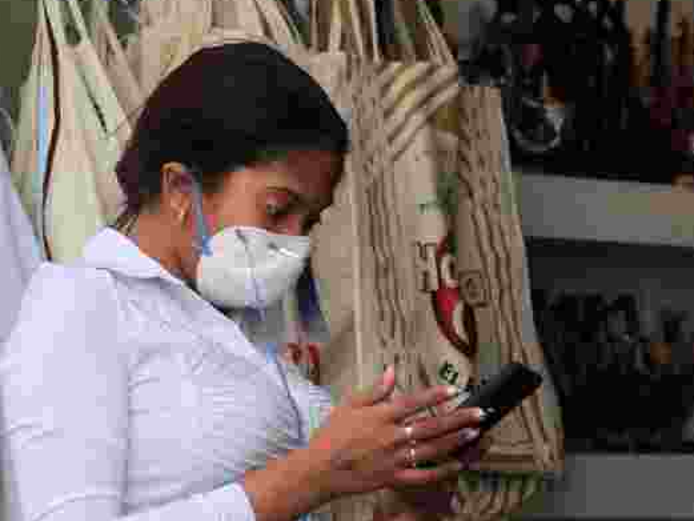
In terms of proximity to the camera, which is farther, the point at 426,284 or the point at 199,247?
the point at 426,284

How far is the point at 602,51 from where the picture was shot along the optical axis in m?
4.36

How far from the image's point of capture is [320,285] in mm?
2979

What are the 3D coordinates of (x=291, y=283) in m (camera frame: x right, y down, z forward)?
(-0.06, 0.03, 2.31)

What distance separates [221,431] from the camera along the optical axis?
215cm

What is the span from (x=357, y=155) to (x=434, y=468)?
91 centimetres

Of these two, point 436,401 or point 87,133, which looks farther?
point 87,133

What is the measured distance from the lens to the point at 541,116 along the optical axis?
4148 mm

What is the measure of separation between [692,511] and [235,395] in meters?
2.34

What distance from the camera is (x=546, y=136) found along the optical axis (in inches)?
164

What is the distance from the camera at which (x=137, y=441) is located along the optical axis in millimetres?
2124

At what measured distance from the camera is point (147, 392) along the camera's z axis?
214 centimetres

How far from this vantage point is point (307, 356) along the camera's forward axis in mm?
2989

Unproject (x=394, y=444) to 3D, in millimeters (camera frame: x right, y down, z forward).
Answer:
(51, 194, 2105)

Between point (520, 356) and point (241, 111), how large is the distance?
1044 millimetres

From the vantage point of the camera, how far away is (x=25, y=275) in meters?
2.91

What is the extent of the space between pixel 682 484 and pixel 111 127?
186 centimetres

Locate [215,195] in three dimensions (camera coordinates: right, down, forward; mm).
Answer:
(-150, -74, 2272)

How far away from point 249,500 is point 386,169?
42.4 inches

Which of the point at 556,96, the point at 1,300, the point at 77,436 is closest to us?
the point at 77,436

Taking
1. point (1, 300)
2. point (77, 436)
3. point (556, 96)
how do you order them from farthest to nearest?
1. point (556, 96)
2. point (1, 300)
3. point (77, 436)

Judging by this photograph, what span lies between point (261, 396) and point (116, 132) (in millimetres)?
848
